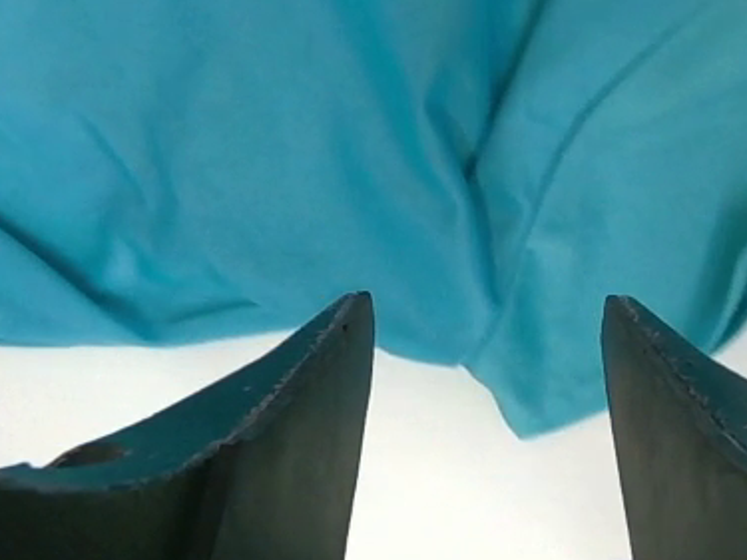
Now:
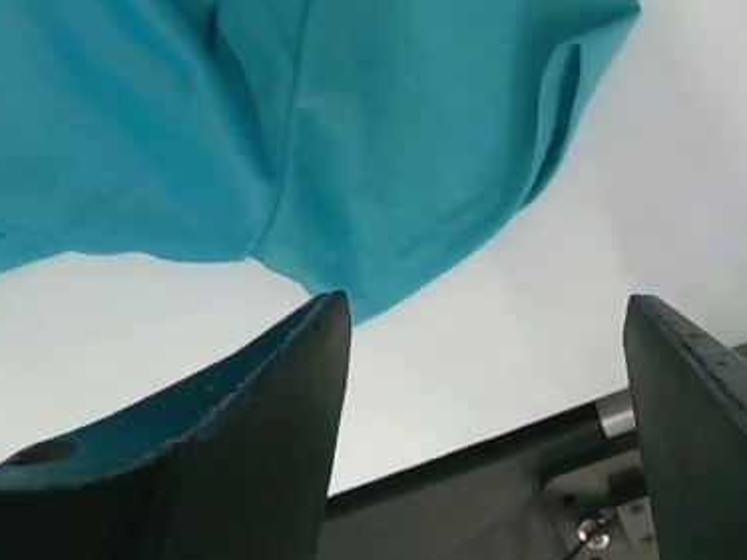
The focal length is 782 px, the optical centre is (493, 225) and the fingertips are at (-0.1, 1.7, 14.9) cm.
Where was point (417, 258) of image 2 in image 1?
[593, 388]
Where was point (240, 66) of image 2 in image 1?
[487, 206]
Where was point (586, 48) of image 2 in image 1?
out of view
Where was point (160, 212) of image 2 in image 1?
[396, 314]
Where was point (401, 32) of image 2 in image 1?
[624, 198]
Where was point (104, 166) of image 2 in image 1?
[358, 268]
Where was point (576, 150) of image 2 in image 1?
out of view
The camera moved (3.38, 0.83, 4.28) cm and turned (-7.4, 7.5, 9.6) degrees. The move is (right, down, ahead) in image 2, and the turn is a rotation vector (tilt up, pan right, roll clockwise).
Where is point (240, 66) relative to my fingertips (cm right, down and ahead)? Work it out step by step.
Same point in image 1: (487, 206)
Lens distortion: small
Corrected for the turn = (487, 206) rotated by (7.4, -7.5, -9.6) degrees = (372, 114)
Parallax in x = 372 - 240 = 132 px
Pixels from centre = 372 - 493 = -121 px
Depth = (focal length * move right - pixels from centre * move ahead) / parallax = (782 * 3.38 - (-121) * 4.28) / 132 = (2643.16 - (-517.88)) / 132 = 3161.04 / 132 = 23.9 cm
Right of the camera = (x - centre x) * depth / focal length = (240 - 493) * 23.9 / 782 = -7.7 cm
Down from the camera = (y - centre y) * depth / focal length = (66 - 225) * 23.9 / 782 = -4.9 cm
From the fingertips = (right, down, depth) - fingertips = (-7.7, -4.9, 23.9) - (-0.1, 1.7, 14.9) = (-7.6, -6.6, 9.0) cm
Would the fingertips close on that exact spot? no
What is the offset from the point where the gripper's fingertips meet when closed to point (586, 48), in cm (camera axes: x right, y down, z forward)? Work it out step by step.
Same point in image 1: out of view, so can't triangulate
Estimated depth: about 23.5 cm
Right of the camera = (x - centre x) * depth / focal length = (586 - 493) * 23.5 / 782 = 2.8 cm
Down from the camera = (y - centre y) * depth / focal length = (48 - 225) * 23.5 / 782 = -5.3 cm
From the fingertips = (right, down, depth) - fingertips = (2.8, -5.3, 23.5) - (-0.1, 1.7, 14.9) = (2.9, -7.0, 8.6) cm
Would the fingertips close on that exact spot? no
